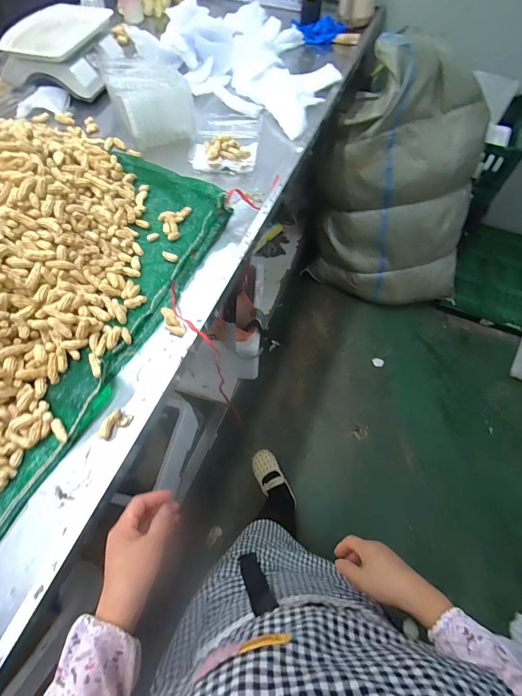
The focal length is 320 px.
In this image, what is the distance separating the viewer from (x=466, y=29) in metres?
1.538

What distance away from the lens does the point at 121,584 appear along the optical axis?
0.344 metres

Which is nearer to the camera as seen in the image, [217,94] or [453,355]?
[217,94]

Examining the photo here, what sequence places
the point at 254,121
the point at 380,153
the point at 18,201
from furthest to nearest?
the point at 380,153, the point at 254,121, the point at 18,201

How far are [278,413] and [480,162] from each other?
1.257 m

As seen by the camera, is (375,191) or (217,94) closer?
(217,94)

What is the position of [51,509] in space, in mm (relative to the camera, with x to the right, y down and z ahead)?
(-303, 235, 468)

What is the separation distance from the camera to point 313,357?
5.069 ft

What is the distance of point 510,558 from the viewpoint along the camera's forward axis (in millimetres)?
1172

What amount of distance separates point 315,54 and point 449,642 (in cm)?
164.6

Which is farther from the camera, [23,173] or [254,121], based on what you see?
[254,121]

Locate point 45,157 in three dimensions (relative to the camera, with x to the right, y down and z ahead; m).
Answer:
(-0.455, -0.403, 0.681)

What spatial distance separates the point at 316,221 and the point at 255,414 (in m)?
0.918

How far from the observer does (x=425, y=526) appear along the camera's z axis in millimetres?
1221

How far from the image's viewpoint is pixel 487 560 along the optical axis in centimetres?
118.0

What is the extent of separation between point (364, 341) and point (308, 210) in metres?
0.681

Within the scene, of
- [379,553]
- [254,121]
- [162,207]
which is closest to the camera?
[379,553]

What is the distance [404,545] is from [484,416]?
0.669m

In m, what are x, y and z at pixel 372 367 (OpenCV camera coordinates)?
(0.522, 0.090, 1.518)

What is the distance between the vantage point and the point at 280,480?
1195mm

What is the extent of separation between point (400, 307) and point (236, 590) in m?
1.525

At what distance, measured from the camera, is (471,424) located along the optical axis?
1392mm

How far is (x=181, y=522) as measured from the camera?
1.160 m
